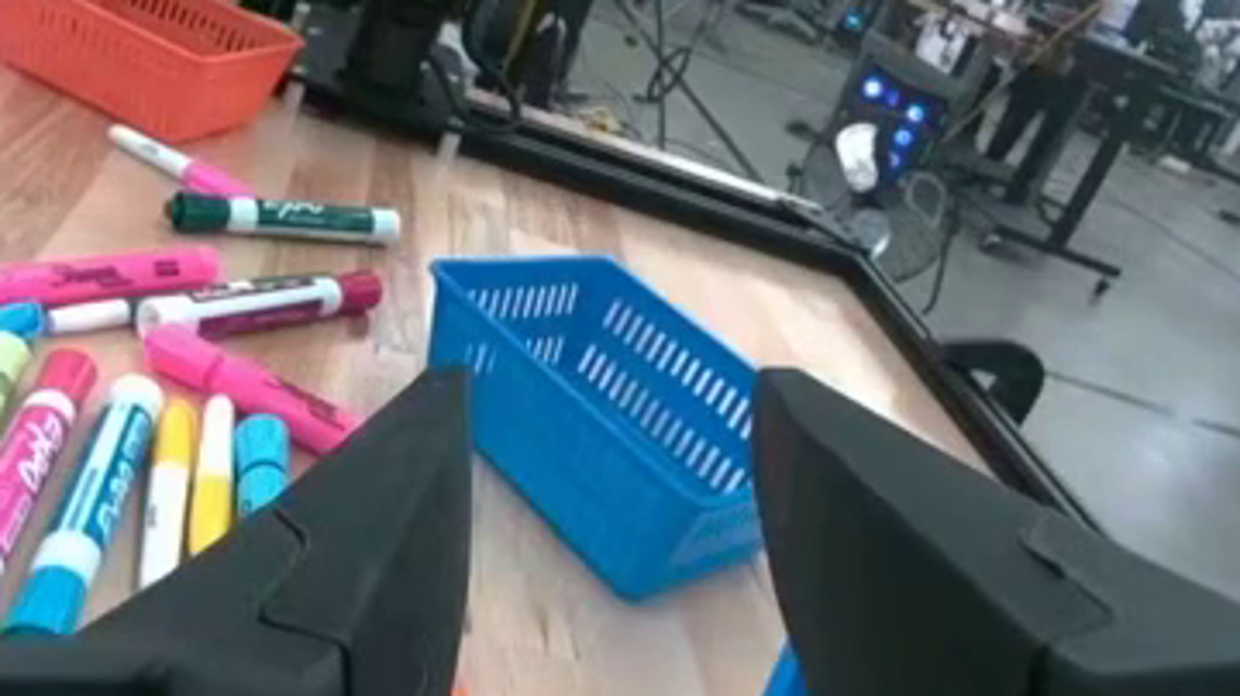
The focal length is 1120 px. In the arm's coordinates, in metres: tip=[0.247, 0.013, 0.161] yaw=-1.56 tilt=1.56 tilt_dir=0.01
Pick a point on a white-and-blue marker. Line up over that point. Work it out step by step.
White-and-blue marker: at (70, 553)
Where the gripper would land: below the image
Offset right in the image ~ -0.064 m
Offset up in the image ~ 0.147 m
Image right, in the arm's axes = (cos(yaw), sin(yaw)) = (cos(-1.56), sin(-1.56)) = (0.011, -1.000)
Image up, in the arm's axes = (-sin(yaw), cos(yaw)) = (1.000, 0.011)
Move = offset right * image right + offset up * image up = -0.064 * (0.011, -1.000) + 0.147 * (1.000, 0.011) = (0.146, 0.066) m
Goal = tip + move = (0.247, 0.013) + (0.146, 0.066) = (0.393, 0.079) m
Length of the move = sqrt(0.146**2 + 0.066**2) = 0.160 m
Lined up already (within 0.02 m)? 0.160 >= 0.02, so no
